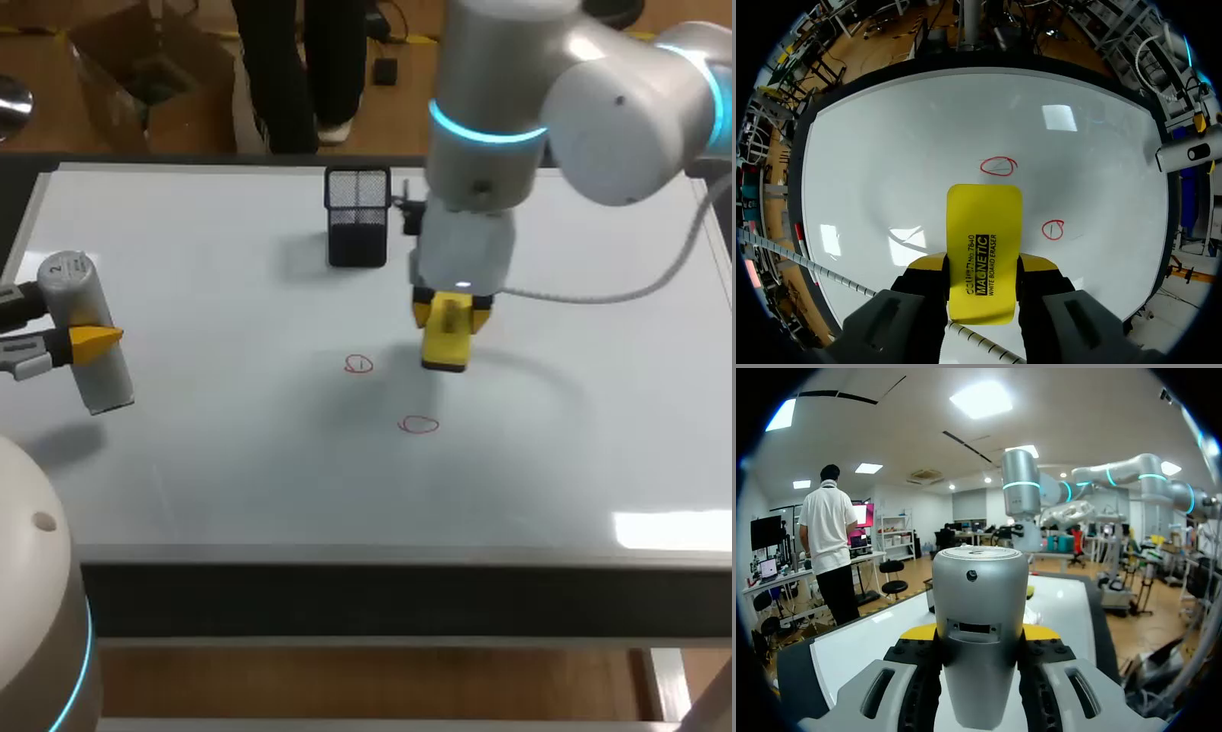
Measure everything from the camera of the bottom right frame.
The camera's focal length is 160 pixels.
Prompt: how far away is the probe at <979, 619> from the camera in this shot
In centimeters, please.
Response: 6.8 centimeters

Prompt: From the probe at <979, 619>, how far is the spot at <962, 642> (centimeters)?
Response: 1.6 centimeters

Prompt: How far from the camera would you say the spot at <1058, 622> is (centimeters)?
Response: 37.8 centimeters

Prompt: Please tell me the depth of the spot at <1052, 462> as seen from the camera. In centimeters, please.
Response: 317.2 centimeters

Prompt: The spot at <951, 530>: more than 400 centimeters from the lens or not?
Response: yes

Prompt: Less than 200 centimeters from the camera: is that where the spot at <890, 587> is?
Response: yes

